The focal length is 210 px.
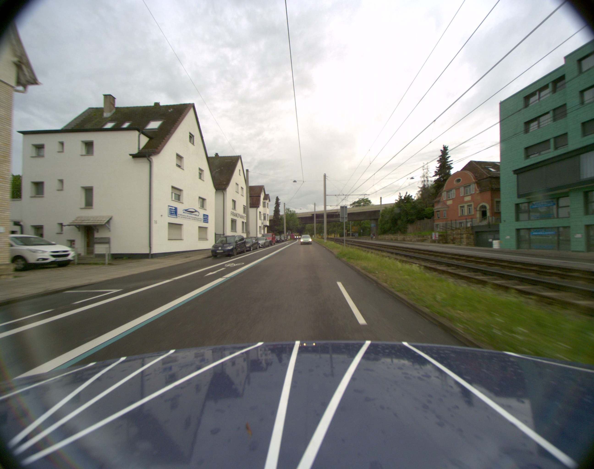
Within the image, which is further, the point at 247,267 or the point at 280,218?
the point at 280,218

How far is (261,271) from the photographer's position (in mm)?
9603

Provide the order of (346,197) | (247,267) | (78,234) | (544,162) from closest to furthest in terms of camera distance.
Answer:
(247,267) < (78,234) < (544,162) < (346,197)

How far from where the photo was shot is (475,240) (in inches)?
1185

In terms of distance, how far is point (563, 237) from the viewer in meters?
20.8

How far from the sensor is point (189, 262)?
1440 cm

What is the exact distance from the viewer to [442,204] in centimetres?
3956

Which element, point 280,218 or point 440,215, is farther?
point 280,218

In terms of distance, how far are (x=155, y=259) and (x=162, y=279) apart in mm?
7347

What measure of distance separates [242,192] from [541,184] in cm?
3572

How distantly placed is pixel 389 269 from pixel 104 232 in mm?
18461

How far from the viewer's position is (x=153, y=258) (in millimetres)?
14578

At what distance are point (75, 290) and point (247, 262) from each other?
7.59m

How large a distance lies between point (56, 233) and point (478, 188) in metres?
49.9

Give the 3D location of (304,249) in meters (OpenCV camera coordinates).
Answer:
(0.77, 1.38, 23.64)

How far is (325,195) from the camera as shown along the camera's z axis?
31560 millimetres

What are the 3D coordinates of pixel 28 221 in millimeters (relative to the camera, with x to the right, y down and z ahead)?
(-19517, -1112, 15111)

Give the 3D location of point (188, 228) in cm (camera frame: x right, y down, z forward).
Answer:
(-985, -74, 1872)

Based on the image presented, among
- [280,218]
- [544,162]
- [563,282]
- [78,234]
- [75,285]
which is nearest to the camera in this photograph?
[563,282]

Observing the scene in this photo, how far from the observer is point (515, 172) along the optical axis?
23063 millimetres

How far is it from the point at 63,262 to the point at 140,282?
5385 mm

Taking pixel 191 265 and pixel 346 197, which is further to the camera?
pixel 346 197

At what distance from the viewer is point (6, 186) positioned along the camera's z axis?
300 inches
